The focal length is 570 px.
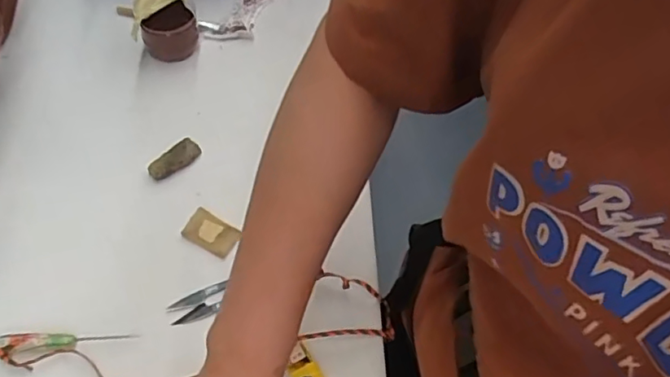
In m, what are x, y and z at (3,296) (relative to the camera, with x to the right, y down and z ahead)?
(-0.274, 0.089, 0.454)

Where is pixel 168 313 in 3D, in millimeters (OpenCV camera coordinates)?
(-138, 103, 460)

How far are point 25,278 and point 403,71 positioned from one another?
360 millimetres

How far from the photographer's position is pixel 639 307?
21.2 cm

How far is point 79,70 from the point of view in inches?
23.75

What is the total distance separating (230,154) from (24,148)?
0.196 meters

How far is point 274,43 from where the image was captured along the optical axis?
2.174 ft

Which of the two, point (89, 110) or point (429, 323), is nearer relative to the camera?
point (429, 323)

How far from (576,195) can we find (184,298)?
13.73 inches

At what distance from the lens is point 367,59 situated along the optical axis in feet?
1.090

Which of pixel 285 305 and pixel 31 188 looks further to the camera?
pixel 31 188

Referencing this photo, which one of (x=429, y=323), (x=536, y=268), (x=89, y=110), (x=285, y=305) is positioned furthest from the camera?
(x=89, y=110)

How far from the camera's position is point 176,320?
1.502 ft

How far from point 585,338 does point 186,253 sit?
347mm

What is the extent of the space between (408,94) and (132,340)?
0.285 m

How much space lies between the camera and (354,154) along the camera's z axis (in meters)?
0.349

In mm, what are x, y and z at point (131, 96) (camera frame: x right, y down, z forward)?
(-216, -97, 593)

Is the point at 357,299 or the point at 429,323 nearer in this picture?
the point at 429,323

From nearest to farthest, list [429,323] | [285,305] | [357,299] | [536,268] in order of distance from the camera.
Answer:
[536,268] → [285,305] → [429,323] → [357,299]

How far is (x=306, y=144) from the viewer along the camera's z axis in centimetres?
33.4

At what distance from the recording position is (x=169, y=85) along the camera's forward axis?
612mm

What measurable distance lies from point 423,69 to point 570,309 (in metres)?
0.154

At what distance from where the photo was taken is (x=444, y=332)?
14.76 inches
